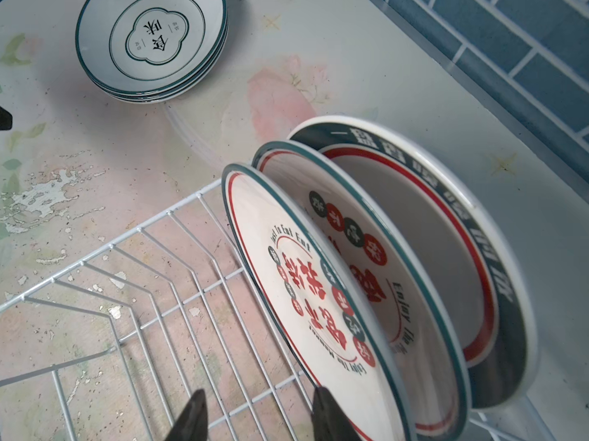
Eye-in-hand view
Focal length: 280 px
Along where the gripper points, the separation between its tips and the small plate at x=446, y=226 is 6 cm.
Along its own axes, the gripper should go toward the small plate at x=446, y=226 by 9 cm to the right and 3 cm up.
